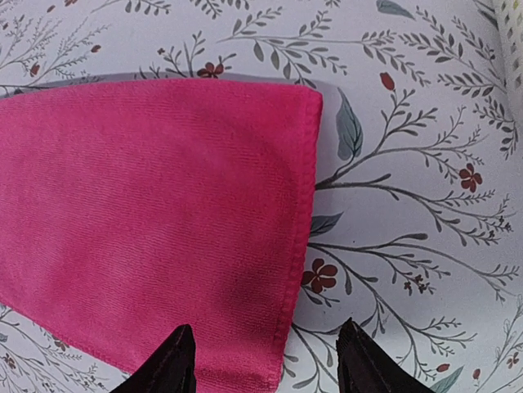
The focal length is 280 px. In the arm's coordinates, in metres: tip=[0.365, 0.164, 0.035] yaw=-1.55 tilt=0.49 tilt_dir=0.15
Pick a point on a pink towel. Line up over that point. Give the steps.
Pink towel: at (157, 196)
Where the gripper would land: (269, 317)
Offset right in the image ~ -0.048 m
Offset up in the image ~ 0.053 m
Image right, in the arm's axes = (cos(yaw), sin(yaw)) = (cos(-1.55), sin(-1.55)) = (0.021, -1.000)
Image up, in the arm's axes = (-sin(yaw), cos(yaw)) = (1.000, 0.021)
Move = offset right * image right + offset up * image up = -0.048 * (0.021, -1.000) + 0.053 * (1.000, 0.021) = (0.052, 0.049) m
Goal = tip + move = (0.365, 0.164) + (0.052, 0.049) = (0.417, 0.213) m
Length of the move = sqrt(0.052**2 + 0.049**2) = 0.071 m
Already lined up (within 0.02 m)? 0.071 >= 0.02, so no
